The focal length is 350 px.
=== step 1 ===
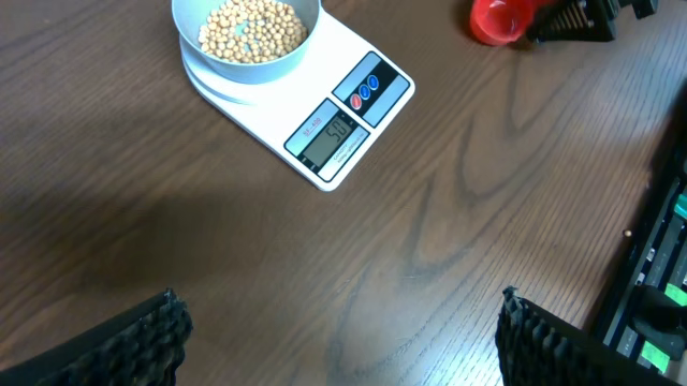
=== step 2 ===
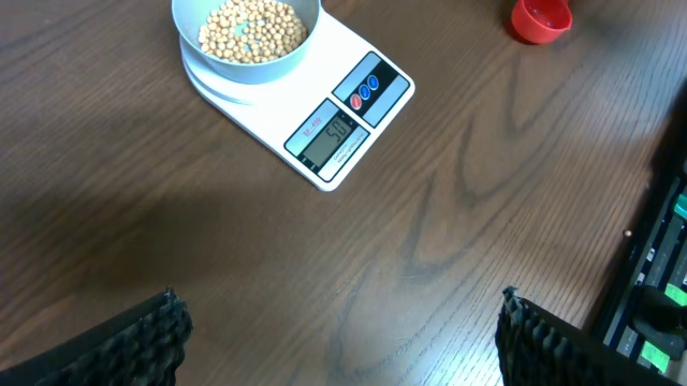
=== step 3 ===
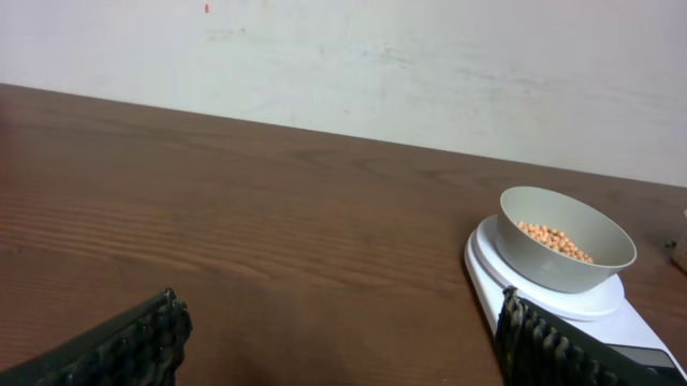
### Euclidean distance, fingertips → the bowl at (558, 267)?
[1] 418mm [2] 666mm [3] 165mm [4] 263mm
4

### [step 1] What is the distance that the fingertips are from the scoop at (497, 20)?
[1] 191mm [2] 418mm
2

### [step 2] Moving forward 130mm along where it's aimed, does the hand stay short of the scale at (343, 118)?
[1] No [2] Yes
2

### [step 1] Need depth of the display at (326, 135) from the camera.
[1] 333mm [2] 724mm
1

